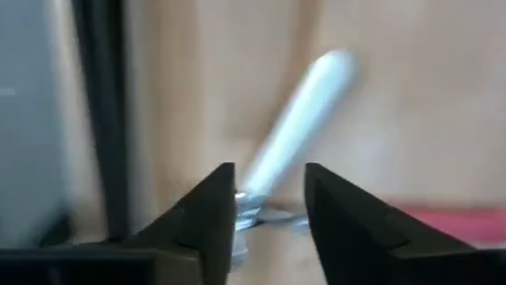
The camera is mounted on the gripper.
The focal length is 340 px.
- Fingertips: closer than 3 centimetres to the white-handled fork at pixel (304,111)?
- no
